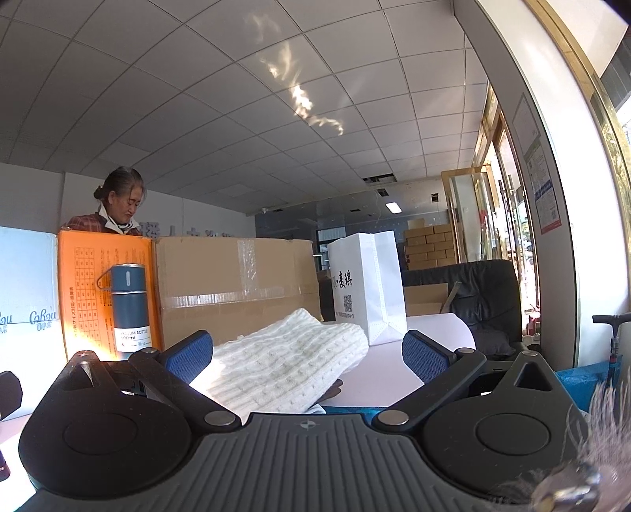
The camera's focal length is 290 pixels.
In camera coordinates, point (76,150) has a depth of 2480mm.
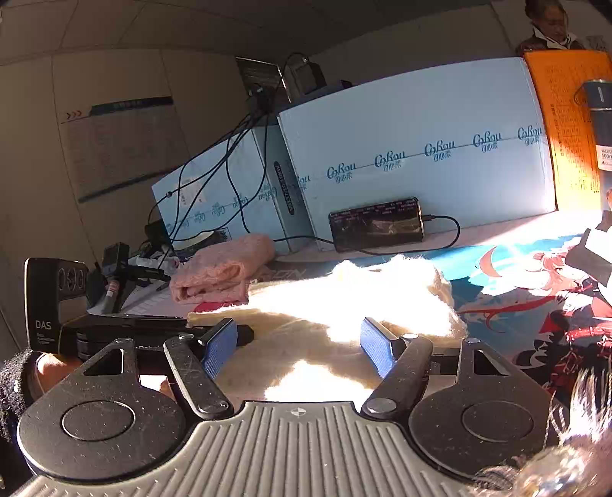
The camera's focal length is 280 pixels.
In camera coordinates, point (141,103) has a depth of 2023mm.
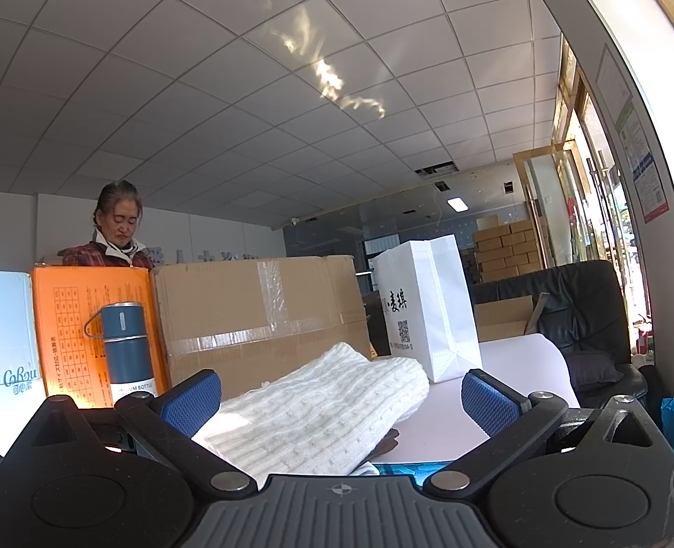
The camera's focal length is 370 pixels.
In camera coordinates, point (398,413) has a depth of 313mm.
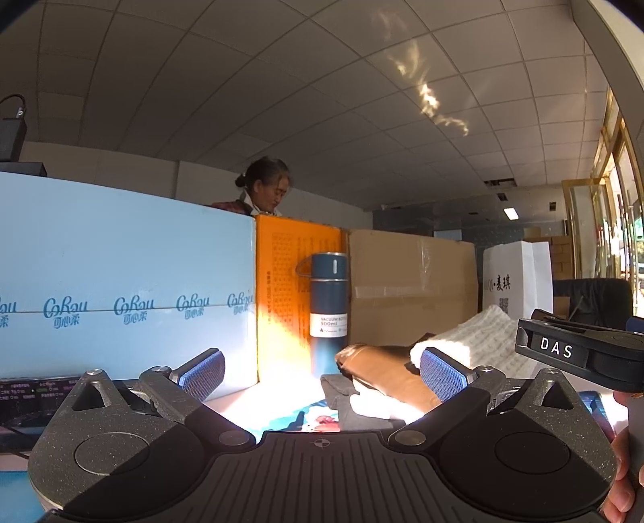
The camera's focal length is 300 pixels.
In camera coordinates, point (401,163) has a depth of 3903mm.
